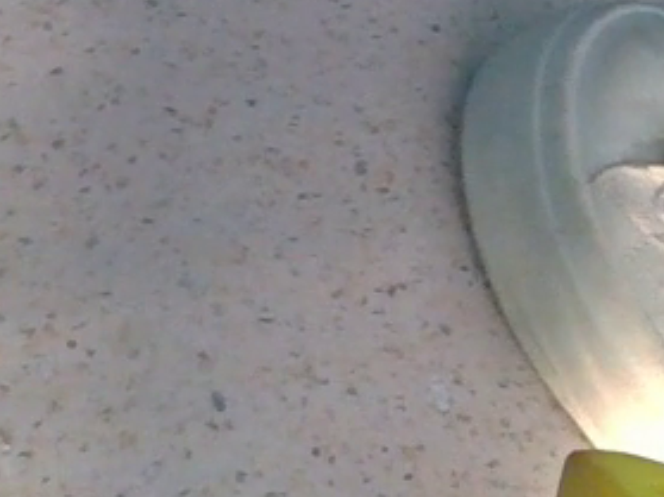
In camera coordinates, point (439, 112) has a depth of 31 cm.
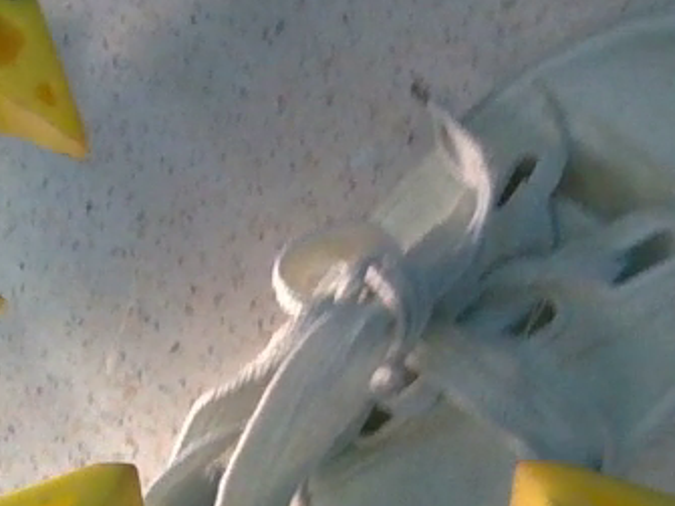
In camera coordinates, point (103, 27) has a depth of 33 cm.
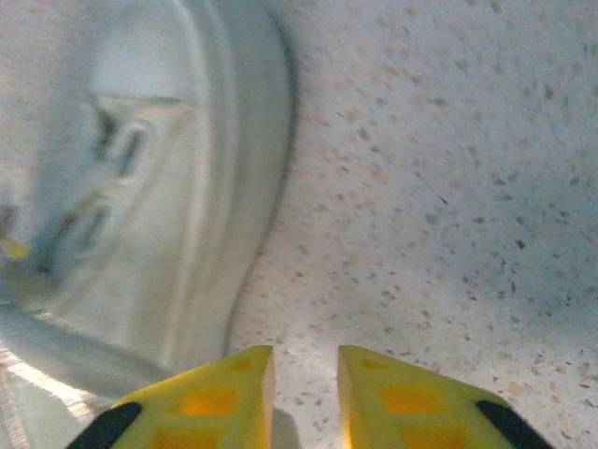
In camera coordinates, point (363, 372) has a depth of 7 cm.
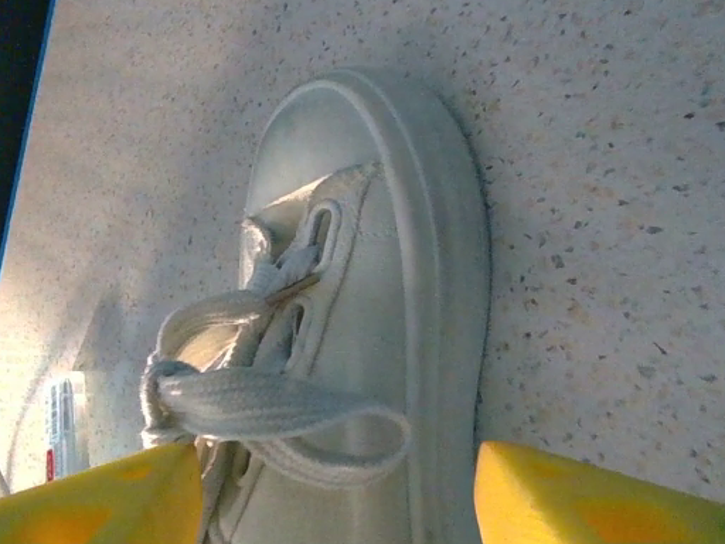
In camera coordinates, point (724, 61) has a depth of 15 cm.
